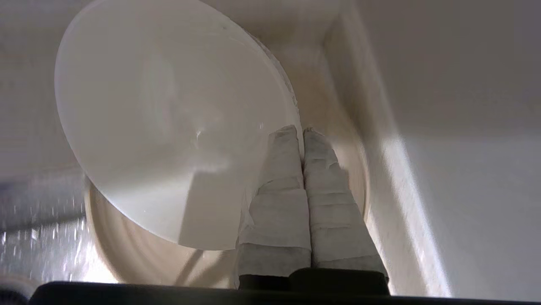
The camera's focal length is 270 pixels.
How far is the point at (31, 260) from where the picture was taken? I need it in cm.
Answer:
Depth: 35.5 centimeters.
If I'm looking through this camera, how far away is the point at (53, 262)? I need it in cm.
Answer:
Roughly 35.9 centimeters.
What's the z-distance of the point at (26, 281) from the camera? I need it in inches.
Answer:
Estimated at 13.8 inches.
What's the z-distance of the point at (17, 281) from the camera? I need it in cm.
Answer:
Looks like 34.8 centimeters.
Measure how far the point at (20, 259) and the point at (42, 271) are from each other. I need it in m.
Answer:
approx 0.031 meters
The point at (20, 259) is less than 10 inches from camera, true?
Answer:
Nope
